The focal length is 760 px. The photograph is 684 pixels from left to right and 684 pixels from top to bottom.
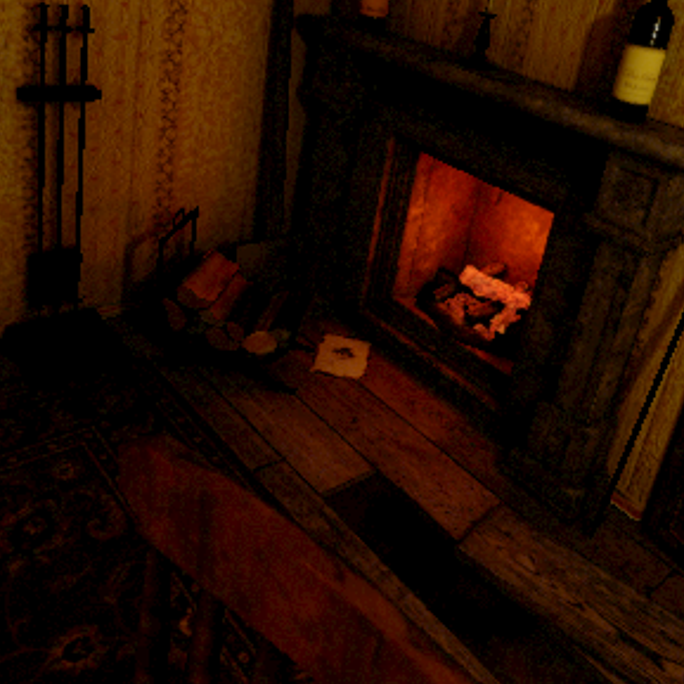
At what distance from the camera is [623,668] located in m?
2.03

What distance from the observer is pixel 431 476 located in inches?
101

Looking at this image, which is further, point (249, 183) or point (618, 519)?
point (249, 183)

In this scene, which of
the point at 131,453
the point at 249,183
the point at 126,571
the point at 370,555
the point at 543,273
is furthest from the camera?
the point at 249,183

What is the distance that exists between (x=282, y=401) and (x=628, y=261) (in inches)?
50.9

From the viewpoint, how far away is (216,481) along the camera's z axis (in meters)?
0.79

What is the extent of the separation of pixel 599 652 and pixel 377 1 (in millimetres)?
2160

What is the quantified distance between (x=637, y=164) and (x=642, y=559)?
119 cm

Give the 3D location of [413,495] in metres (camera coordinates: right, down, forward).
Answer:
(0.23, 0.45, 2.48)

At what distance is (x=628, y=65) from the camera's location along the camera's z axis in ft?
6.35

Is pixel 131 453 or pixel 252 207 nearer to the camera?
pixel 131 453

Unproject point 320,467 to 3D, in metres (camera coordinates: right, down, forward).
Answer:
(-0.06, 0.37, 2.53)

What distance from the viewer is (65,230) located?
2.76 meters

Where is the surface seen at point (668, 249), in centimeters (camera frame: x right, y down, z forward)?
(94, -27, 212)

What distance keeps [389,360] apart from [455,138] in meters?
0.96

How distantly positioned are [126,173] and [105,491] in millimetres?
1146

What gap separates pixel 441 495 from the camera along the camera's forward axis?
8.19ft

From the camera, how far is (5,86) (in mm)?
2357

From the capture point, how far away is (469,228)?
3389 mm

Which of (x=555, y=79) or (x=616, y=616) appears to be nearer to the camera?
(x=616, y=616)

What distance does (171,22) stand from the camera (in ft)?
8.44

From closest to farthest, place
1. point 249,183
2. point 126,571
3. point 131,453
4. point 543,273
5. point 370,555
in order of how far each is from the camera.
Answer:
point 131,453
point 126,571
point 370,555
point 543,273
point 249,183

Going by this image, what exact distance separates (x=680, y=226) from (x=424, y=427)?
1.14 metres
